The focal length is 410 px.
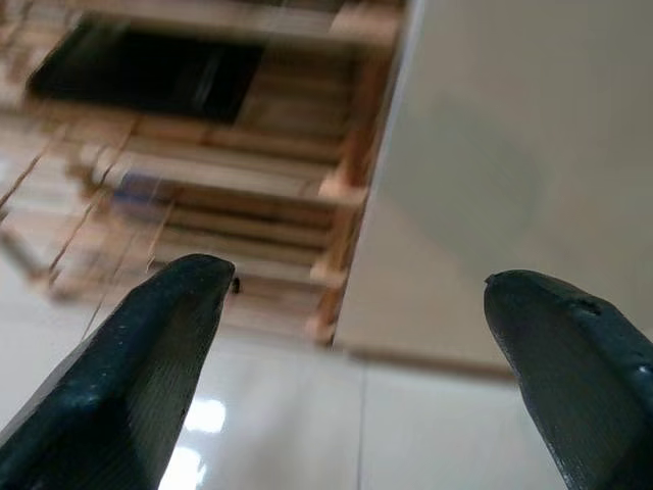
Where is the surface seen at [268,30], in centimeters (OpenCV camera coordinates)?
(-4.7, -17.1, 33.4)

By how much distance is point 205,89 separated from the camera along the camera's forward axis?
51.0cm

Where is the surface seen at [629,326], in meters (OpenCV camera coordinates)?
(0.050, 0.014, 0.068)

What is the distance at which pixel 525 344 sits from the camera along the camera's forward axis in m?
0.085

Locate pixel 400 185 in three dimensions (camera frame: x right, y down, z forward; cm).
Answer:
(7.5, -5.7, 42.4)

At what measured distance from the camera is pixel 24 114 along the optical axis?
514 millimetres

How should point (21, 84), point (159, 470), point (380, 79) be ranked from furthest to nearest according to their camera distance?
point (21, 84) → point (380, 79) → point (159, 470)

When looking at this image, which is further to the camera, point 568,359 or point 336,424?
point 336,424

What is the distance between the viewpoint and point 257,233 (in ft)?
2.572

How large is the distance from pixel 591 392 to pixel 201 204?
80.3cm

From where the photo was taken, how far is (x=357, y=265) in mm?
582

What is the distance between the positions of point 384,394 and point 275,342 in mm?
233

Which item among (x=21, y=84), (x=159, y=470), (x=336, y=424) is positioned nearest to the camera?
(x=159, y=470)

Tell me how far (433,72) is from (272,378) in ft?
2.133

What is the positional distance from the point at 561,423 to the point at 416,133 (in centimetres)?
32.1

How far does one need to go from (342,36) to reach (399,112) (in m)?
0.078

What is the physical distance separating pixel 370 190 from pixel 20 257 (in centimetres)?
71.3

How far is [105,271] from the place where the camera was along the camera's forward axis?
0.854 metres

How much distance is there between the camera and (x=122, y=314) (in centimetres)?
6.6

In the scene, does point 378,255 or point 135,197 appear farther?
point 135,197

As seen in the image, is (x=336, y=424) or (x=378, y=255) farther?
(x=336, y=424)

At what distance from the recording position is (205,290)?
0.279 ft

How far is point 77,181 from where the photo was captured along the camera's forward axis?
0.782 meters
